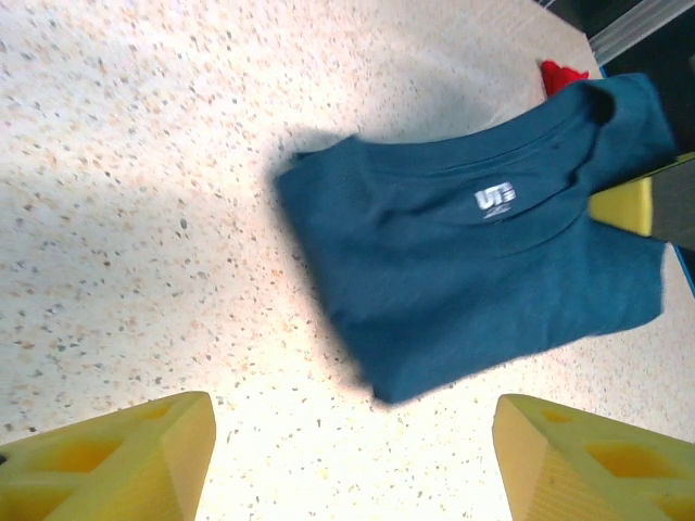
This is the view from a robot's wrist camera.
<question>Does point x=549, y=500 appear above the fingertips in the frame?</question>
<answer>No.</answer>
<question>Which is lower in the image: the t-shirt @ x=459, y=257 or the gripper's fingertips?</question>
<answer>The gripper's fingertips.</answer>
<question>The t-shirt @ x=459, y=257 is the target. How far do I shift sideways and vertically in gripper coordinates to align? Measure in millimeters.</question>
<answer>Right by 60 mm, down by 35 mm.</answer>
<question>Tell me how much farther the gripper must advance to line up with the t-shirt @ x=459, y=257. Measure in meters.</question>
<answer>0.148 m.</answer>
